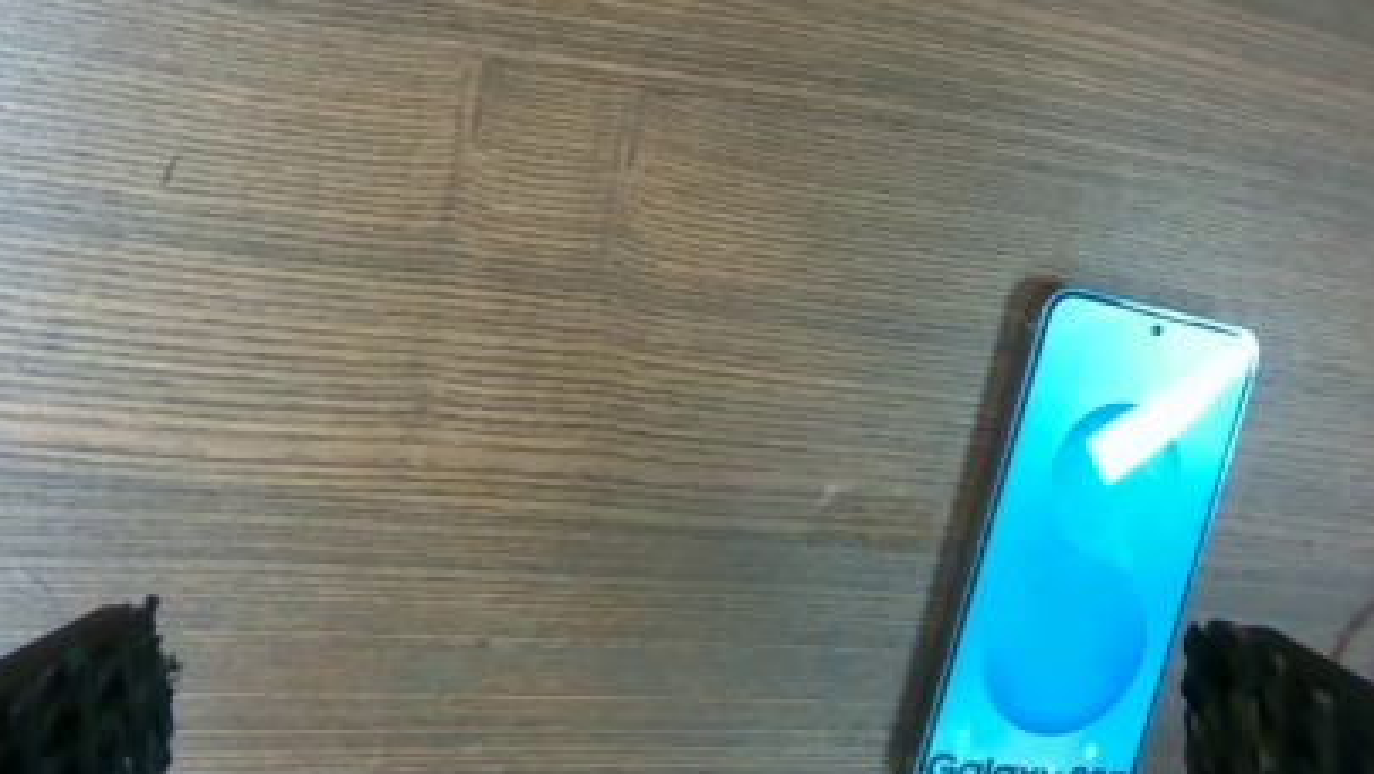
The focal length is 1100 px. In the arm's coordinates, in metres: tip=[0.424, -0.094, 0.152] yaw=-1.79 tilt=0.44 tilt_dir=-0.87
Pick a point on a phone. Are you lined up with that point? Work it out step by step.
Phone: pixel (1141, 371)
Where the gripper would land: (498, 351)
Error right in the picture ≈ 0.169 m
Error up in the picture ≈ -0.009 m
Picture right, in the arm's axes = (cos(yaw), sin(yaw)) = (cos(-1.79), sin(-1.79)) = (-0.217, -0.976)
Picture up, in the arm's axes = (-sin(yaw), cos(yaw)) = (0.976, -0.217)
Move = error right × picture right + error up × picture up = 0.169 × (-0.217, -0.976) + (-0.009) × (0.976, -0.217) = (-0.045, -0.163) m
Target = tip + move = (0.424, -0.094) + (-0.045, -0.163) = (0.379, -0.257) m
Distance to move = √((-0.045)² + (-0.163)²) = 0.169 m
Lined up (within 0.02 m)? 0.169 ≥ 0.02, so no
